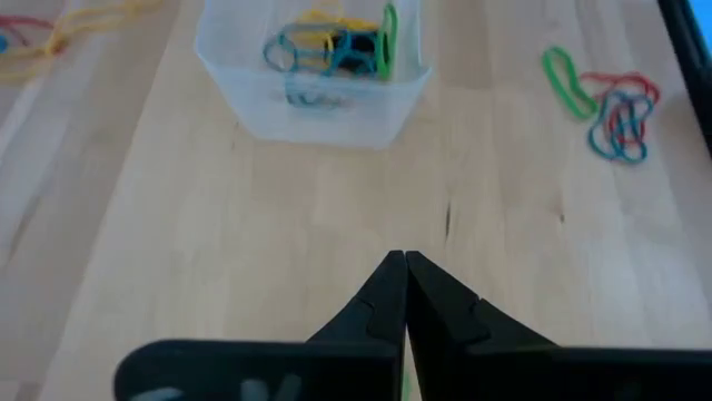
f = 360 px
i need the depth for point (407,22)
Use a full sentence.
In this image, the depth of point (407,22) is roughly 33.0 cm.

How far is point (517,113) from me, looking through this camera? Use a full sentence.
From the viewpoint of this photo, point (517,113) is 30.3 cm away.

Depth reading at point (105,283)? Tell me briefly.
Judging by eye, point (105,283) is 22.7 cm from the camera.

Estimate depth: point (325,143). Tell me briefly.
The camera is separated from point (325,143) by 27.7 cm.

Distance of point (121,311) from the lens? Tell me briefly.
The depth of point (121,311) is 22.1 cm.

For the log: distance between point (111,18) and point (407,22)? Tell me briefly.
The estimated distance from point (407,22) to point (111,18) is 26.0 cm.

